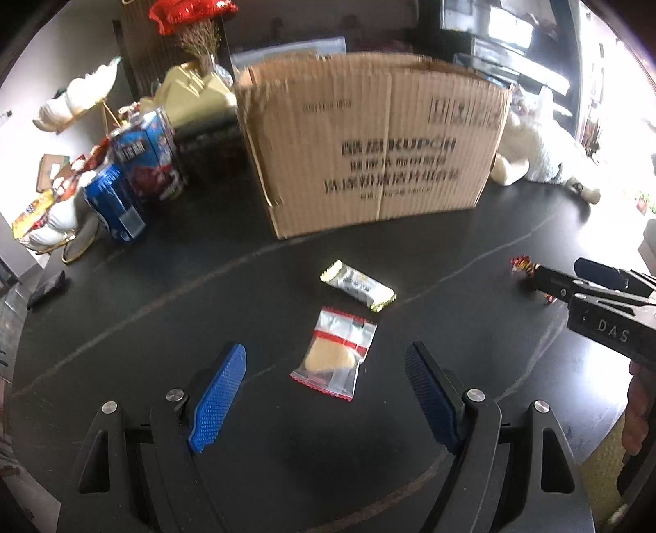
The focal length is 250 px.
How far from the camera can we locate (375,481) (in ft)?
0.394

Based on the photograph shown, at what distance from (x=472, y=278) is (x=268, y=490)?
236 mm

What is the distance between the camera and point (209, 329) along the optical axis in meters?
0.194

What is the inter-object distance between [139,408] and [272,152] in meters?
0.236

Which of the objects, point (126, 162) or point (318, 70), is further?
point (126, 162)

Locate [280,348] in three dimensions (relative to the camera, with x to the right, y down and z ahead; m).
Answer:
(-0.033, 0.052, 0.181)

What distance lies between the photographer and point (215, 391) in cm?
7.9

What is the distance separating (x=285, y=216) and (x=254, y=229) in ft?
0.183

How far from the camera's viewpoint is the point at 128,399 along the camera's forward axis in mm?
155

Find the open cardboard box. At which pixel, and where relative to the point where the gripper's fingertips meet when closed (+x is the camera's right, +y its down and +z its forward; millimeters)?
[371, 148], offset (36, -135, 43)

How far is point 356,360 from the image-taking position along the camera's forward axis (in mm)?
163

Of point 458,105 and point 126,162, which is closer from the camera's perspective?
point 458,105

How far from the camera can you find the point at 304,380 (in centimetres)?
15.7

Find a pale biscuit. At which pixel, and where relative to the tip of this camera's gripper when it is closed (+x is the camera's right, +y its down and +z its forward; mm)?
(335, 354), offset (8, 16, 34)

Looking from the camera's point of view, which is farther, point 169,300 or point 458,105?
point 169,300

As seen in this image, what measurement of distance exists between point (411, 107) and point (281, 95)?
0.093m

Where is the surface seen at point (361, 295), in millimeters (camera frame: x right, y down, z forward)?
(28, 13, 190)

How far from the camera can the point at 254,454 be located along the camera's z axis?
0.445ft

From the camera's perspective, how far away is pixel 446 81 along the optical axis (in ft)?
0.414
